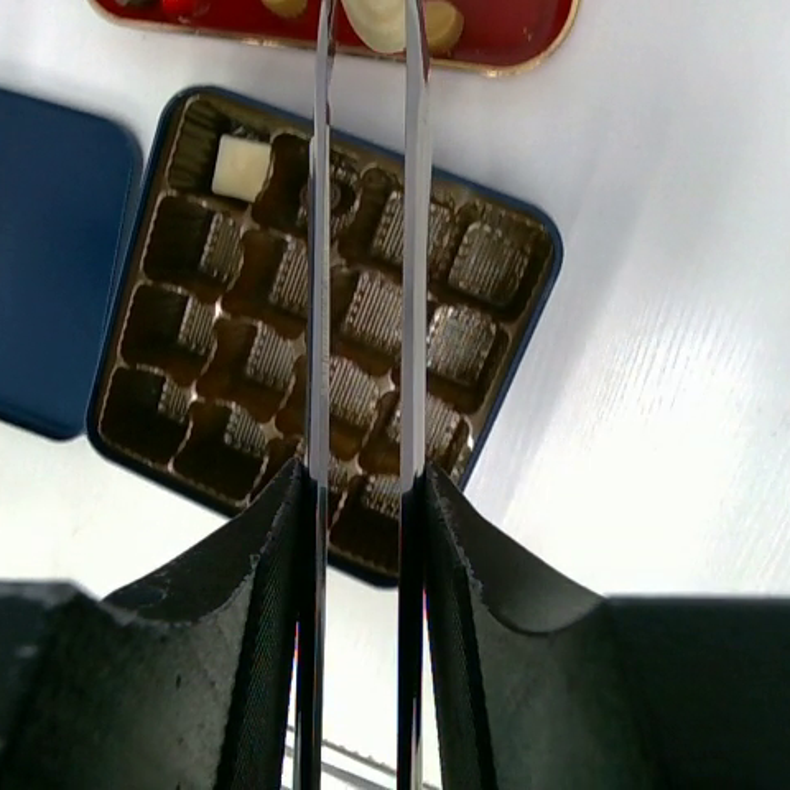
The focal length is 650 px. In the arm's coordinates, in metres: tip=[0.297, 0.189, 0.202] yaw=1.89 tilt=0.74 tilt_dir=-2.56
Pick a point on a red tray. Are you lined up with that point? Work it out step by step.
Red tray: pixel (511, 33)
Spot straight below the gripper: (454, 372)
Offset right in the picture ≈ 0.022 m
Offset up in the picture ≈ 0.157 m
Picture right, in the arm's axes = (cos(yaw), sin(yaw)) = (cos(1.89), sin(1.89)) = (-0.314, 0.949)
Picture up, in the arm's axes = (-sin(yaw), cos(yaw)) = (-0.949, -0.314)
Move = offset right × picture right + offset up × picture up = 0.022 × (-0.314, 0.949) + 0.157 × (-0.949, -0.314) = (-0.156, -0.028) m
Target = tip + move = (0.297, 0.189) + (-0.156, -0.028) = (0.141, 0.161) m
Distance to move = √((-0.156)² + (-0.028)²) = 0.158 m
Lined up (within 0.02 m)? 0.158 ≥ 0.02, so no
